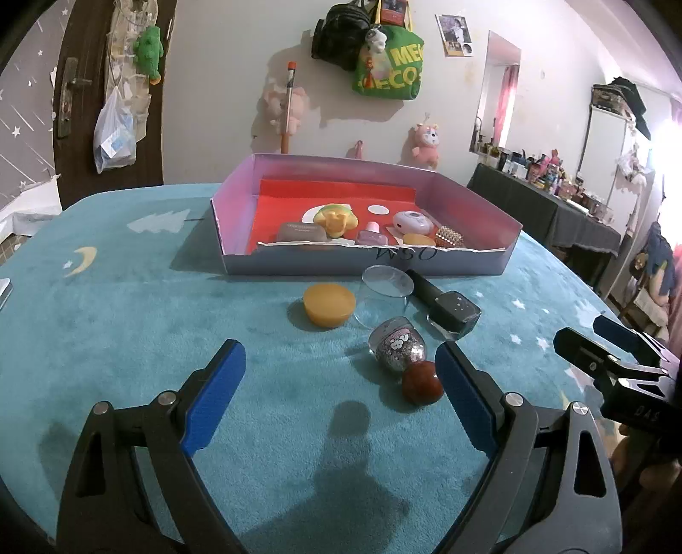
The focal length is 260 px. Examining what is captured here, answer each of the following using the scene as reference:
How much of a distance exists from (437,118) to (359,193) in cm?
120.7

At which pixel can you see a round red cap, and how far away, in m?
(421,382), 0.129 m

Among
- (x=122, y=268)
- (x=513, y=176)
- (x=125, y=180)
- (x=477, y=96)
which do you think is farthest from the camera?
(x=513, y=176)

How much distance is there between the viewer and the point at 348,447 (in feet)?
0.37

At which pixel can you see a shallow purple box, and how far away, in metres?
(239, 255), 0.195 metres

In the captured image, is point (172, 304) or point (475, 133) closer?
point (172, 304)

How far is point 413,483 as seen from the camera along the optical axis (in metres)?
0.10

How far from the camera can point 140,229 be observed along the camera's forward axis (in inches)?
10.38

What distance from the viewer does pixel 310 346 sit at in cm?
16.7

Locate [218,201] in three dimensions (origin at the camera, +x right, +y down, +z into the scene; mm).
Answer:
(-96, -57, 190)

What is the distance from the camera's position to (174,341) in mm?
148

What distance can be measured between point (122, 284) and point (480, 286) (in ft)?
1.18

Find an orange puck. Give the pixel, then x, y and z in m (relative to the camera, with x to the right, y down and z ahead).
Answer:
[329,305], at (-0.006, 0.023, 0.179)

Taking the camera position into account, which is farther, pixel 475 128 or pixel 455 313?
pixel 475 128

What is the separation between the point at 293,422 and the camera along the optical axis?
120 mm

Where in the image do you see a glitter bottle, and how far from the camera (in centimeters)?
(397, 344), 14.5 centimeters

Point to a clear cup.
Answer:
(383, 294)

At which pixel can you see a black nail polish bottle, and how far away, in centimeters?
(451, 313), 18.4 centimeters

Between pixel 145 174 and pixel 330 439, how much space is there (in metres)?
1.37

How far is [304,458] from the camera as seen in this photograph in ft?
0.34

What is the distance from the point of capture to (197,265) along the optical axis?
0.725 ft

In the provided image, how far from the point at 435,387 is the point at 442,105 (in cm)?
153.1

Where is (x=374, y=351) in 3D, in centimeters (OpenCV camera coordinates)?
(2.2, 4.9, 15.6)
